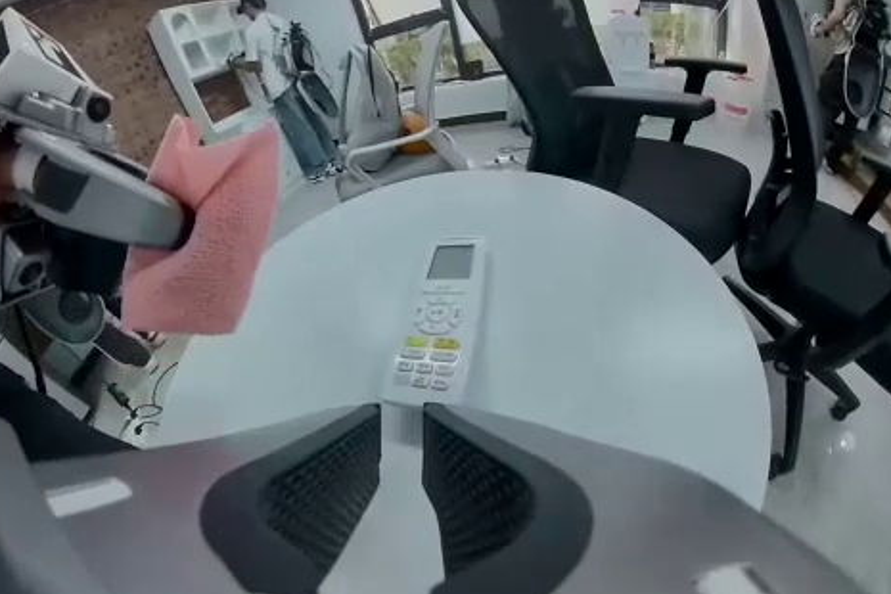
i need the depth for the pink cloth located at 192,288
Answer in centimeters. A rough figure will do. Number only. 12
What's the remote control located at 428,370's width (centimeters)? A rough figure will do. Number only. 5
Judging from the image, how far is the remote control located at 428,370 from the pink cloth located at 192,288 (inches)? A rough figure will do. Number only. 5
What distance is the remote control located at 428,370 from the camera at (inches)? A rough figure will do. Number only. 7
